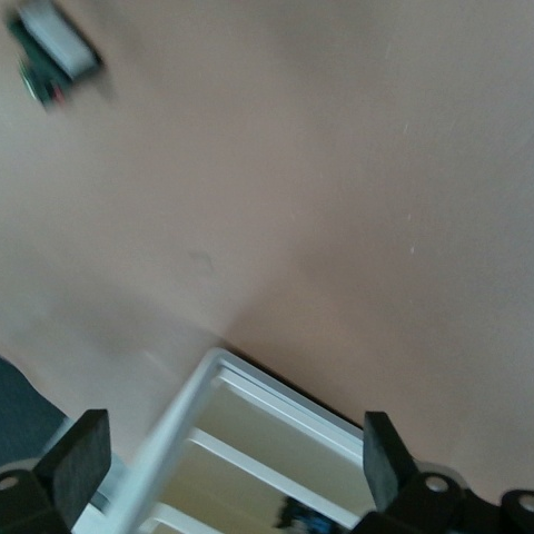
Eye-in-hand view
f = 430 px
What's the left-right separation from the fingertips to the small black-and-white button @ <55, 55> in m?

0.117 m left

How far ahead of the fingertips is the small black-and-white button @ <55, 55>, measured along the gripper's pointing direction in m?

0.113 m

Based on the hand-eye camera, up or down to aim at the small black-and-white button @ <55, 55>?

Up

